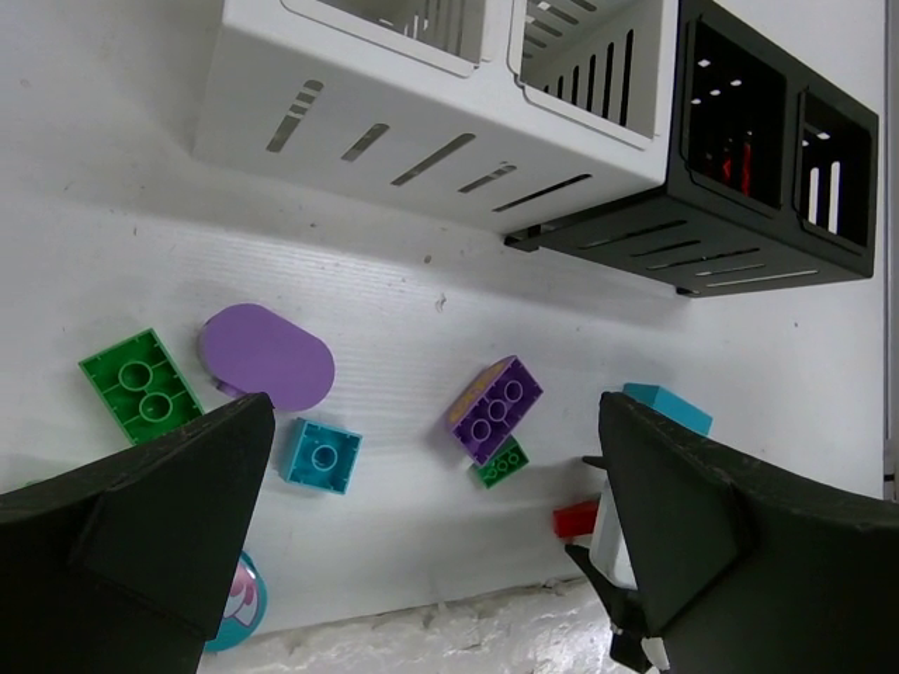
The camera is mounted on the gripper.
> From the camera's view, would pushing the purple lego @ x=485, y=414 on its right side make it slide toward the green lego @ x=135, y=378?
Yes.
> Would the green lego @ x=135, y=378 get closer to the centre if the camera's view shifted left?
Yes.
